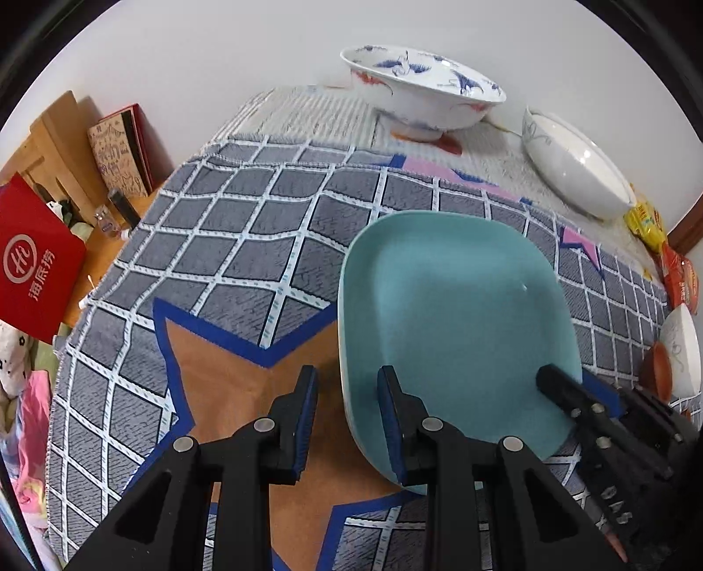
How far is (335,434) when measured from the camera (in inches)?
4.81

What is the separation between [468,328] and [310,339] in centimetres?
8.8

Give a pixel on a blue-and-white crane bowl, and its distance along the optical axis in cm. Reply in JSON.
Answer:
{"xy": [422, 97], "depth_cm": 16.8}

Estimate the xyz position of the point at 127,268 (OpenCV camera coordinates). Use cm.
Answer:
(-16.1, -2.7, 14.8)

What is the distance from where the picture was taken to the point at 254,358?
125mm

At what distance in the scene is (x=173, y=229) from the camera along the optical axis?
0.168 m

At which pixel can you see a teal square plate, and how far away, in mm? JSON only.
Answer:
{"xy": [457, 316], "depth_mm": 145}

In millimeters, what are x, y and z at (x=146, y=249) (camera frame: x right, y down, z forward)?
(-150, -42, 158)

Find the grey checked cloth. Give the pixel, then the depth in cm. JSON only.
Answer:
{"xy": [246, 246], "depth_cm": 15.8}

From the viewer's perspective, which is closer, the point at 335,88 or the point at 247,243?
the point at 247,243

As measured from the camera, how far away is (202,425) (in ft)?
0.366

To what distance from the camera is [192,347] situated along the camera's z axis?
12.0 cm

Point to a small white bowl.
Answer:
(683,356)

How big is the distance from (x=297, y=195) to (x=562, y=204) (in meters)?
0.300

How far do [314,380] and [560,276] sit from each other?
22.1 centimetres

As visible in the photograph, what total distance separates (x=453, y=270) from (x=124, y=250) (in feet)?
0.780

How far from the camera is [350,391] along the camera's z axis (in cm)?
10.8

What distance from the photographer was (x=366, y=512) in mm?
110

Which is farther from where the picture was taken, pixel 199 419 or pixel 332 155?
pixel 332 155

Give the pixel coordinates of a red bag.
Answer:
[35,264]

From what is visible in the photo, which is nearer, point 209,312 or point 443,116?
point 209,312

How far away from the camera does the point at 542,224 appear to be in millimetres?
187
